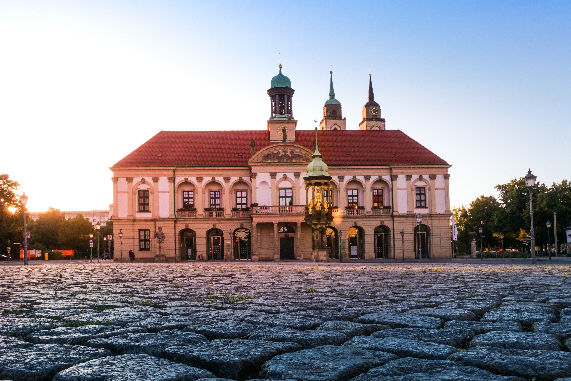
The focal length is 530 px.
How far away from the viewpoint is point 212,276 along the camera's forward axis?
15.3m

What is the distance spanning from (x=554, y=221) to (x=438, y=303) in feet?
172

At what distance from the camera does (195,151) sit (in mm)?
53406

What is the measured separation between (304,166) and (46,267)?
29049mm

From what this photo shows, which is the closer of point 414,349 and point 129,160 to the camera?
point 414,349

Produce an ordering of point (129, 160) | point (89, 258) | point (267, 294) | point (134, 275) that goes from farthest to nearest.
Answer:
point (89, 258) → point (129, 160) → point (134, 275) → point (267, 294)

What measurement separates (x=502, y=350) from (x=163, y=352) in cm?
249

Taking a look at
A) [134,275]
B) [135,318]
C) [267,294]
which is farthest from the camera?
[134,275]

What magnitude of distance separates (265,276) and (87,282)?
16.2 feet

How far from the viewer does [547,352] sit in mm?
3746

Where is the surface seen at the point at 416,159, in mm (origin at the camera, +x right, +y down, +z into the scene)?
(13179, -3081, 53562)

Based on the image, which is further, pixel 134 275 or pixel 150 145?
pixel 150 145

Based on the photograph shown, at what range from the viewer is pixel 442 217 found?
5300 cm

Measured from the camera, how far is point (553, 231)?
61188 millimetres

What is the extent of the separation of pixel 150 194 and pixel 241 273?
36.4 meters

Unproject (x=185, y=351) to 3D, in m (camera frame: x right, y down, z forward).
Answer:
(-0.74, 1.19, 3.96)

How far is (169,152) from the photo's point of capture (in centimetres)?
5294

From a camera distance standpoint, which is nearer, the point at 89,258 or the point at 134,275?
the point at 134,275

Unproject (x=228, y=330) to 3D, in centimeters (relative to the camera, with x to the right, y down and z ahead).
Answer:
(-54, 131, 498)

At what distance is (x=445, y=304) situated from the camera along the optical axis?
23.4 feet

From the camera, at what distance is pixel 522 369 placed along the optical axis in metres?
3.29

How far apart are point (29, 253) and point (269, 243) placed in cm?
3535

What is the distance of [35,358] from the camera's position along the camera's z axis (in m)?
3.75
